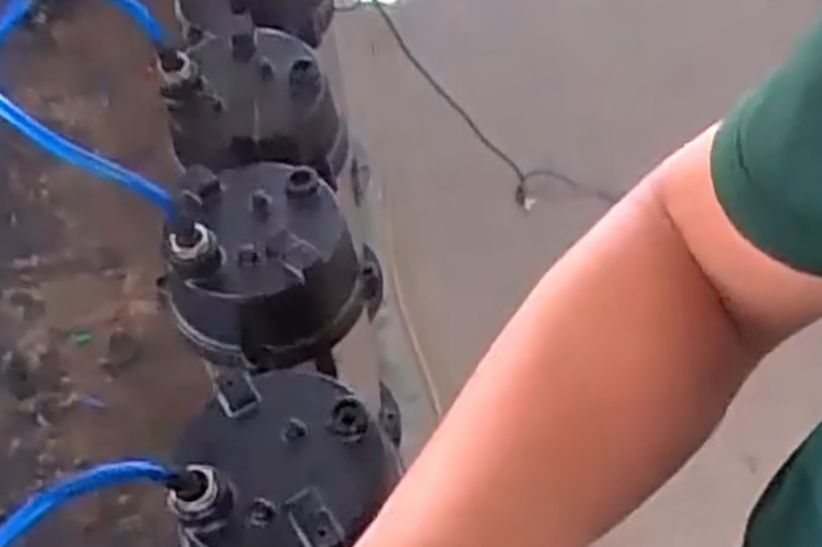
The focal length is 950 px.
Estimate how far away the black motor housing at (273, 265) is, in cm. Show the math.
Endpoints: (163, 278), (381, 276)
Actual size ≈ 13.9 cm
Apparent size = √((381 - 163)² + (278 - 276)²) = 218 px
Depth = focal length × actual size / apparent size = 950 × 13.9 / 218 = 60.6 cm
